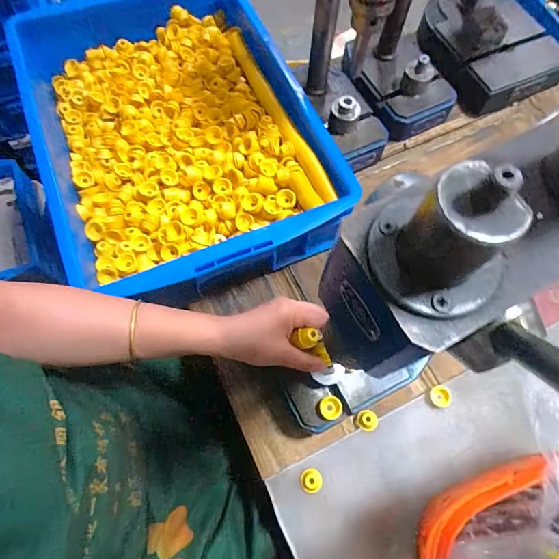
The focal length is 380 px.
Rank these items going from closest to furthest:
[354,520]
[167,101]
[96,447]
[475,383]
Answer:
1. [96,447]
2. [354,520]
3. [475,383]
4. [167,101]

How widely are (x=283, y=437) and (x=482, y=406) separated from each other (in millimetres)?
250

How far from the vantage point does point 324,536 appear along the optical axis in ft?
1.43

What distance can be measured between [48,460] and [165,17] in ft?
2.12

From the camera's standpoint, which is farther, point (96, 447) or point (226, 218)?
point (226, 218)

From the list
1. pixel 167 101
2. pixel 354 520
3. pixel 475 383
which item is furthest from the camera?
pixel 167 101

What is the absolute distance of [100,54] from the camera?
0.61m

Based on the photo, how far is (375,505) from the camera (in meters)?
0.45

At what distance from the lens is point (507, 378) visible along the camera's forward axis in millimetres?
482

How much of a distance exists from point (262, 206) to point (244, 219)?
0.096ft

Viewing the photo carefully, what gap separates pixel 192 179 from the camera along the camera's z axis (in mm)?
517

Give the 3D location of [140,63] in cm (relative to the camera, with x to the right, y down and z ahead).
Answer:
(-21.8, -33.7, 59.9)

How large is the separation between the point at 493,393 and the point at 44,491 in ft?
1.59

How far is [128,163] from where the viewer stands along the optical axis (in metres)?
0.53

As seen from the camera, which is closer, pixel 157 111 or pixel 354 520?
pixel 354 520

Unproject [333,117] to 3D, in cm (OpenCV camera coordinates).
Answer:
(7.9, -23.7, 56.1)

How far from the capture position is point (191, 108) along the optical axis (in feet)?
1.86

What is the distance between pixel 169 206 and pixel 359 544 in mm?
463

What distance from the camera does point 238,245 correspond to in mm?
430

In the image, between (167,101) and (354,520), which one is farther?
(167,101)

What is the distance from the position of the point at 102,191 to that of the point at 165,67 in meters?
0.23

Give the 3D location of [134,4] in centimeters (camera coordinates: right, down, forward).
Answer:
(-22.6, -42.9, 59.7)

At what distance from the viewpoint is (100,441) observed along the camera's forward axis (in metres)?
0.37
